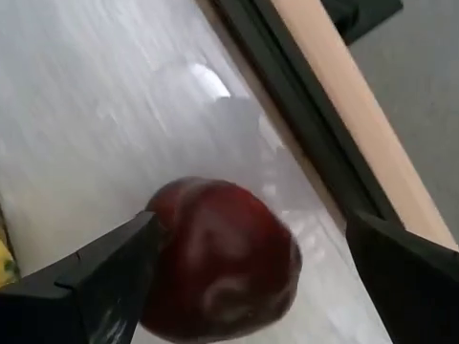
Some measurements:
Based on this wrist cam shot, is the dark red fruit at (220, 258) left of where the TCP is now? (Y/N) Y
